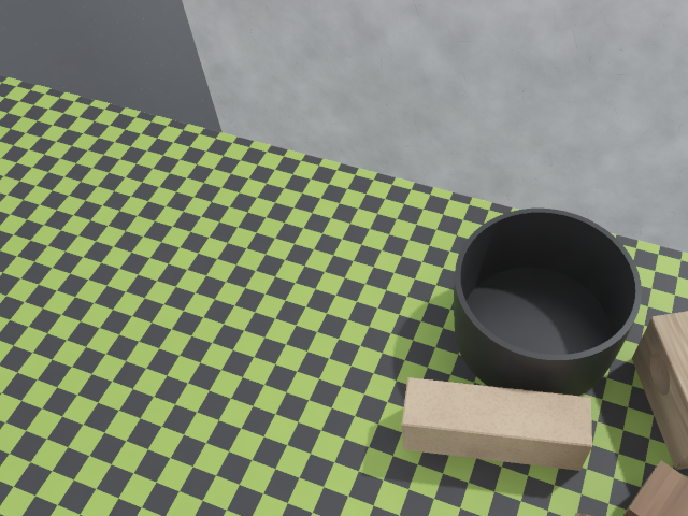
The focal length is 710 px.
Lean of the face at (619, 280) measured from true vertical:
1 deg
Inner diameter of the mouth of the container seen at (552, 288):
9.5cm
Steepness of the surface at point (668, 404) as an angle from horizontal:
90 deg
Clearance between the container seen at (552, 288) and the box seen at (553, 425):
0.8cm
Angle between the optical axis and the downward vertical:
37 deg
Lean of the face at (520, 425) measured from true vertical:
90 deg
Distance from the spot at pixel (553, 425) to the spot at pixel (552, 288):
11.2cm
